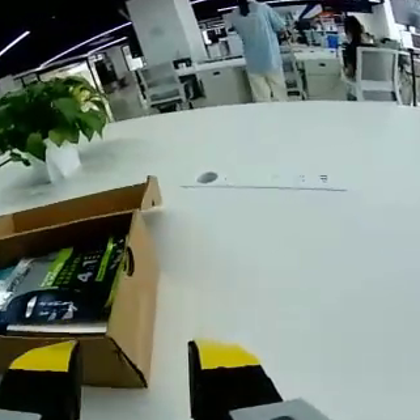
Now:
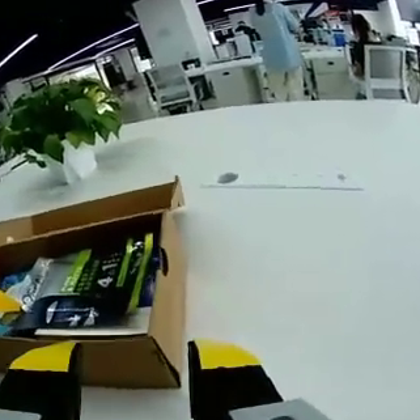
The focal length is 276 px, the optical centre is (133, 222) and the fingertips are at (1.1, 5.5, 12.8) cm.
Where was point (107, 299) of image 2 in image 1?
[86, 294]
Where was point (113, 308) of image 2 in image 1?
[91, 303]
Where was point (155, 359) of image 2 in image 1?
[115, 358]
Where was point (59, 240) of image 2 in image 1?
[38, 238]
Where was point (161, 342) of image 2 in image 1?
[121, 341]
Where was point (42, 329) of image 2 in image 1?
[14, 324]
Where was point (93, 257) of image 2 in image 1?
[74, 254]
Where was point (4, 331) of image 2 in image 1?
out of view
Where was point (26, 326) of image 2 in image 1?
[0, 323]
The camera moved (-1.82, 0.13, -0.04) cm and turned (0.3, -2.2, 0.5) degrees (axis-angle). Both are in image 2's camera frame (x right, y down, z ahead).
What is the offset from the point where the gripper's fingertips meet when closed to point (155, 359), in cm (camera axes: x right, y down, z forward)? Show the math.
Same point in image 1: (115, 358)
Lens distortion: too large to triangulate
Depth by eye ~ 18.3 cm
Right of the camera ~ 1.6 cm
Down from the camera ~ 9.9 cm
Offset = (right, down, depth) - fingertips = (1.6, 9.9, 18.3) - (1.1, 5.5, 12.8) = (0.5, 4.4, 5.5) cm
If I closed now, would that point be between the fingertips? no
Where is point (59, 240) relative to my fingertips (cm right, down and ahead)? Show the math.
Same point in image 1: (38, 238)
Lens distortion: too large to triangulate
Depth by eye ~ 33.4 cm
Right of the camera ~ -9.1 cm
Down from the camera ~ 2.1 cm
Offset = (right, down, depth) - fingertips = (-9.1, 2.1, 33.4) - (1.1, 5.5, 12.8) = (-10.2, -3.4, 20.6) cm
If I closed now, would that point be between the fingertips? no
